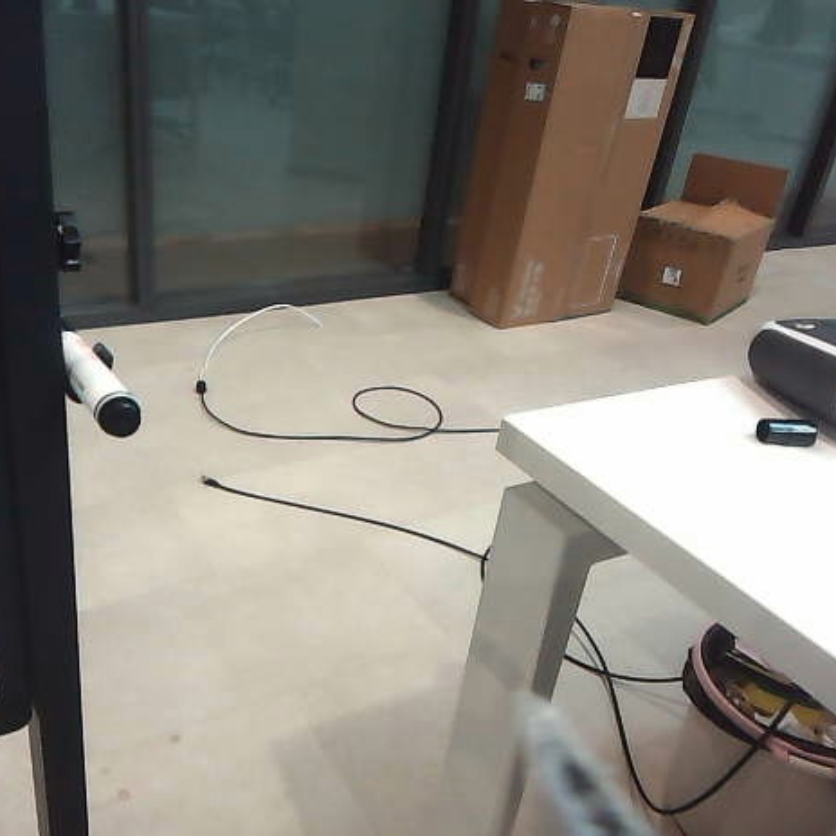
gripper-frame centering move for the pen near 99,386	left by 0.068 m, then down by 0.057 m
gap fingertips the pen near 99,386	0.212 m
